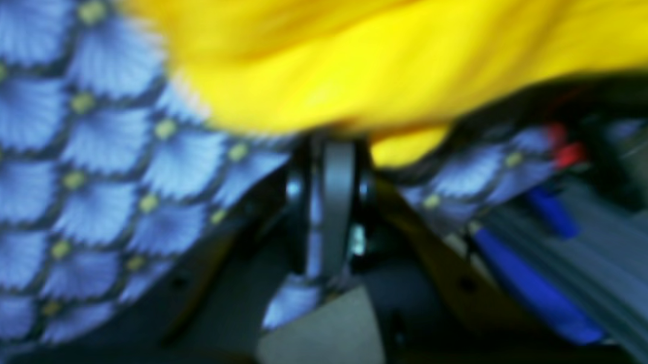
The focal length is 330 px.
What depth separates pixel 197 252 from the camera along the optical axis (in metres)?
0.07

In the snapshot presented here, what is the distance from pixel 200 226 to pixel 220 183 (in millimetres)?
20

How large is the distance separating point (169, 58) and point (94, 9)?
24 millimetres

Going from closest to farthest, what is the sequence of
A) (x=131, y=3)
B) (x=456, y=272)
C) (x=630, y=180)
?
1. (x=456, y=272)
2. (x=131, y=3)
3. (x=630, y=180)

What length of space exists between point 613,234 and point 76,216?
31.1 centimetres

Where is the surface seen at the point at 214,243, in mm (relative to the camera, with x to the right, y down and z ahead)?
(-24, 14, 73)

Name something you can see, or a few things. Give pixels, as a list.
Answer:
- shirt (400, 43)

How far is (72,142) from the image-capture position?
0.358 feet

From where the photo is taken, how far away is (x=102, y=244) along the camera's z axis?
126 millimetres

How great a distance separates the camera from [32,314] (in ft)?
0.44

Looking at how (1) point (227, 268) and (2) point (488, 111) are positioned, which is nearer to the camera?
(1) point (227, 268)

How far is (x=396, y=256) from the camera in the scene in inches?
3.06

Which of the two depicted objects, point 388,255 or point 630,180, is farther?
point 630,180

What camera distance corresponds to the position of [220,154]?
0.383 feet

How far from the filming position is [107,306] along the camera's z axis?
0.14m

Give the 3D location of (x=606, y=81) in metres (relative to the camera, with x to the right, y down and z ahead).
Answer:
(0.107, -0.038, 0.124)

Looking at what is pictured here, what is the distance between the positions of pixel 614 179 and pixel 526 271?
0.564 feet

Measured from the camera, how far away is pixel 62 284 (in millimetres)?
131
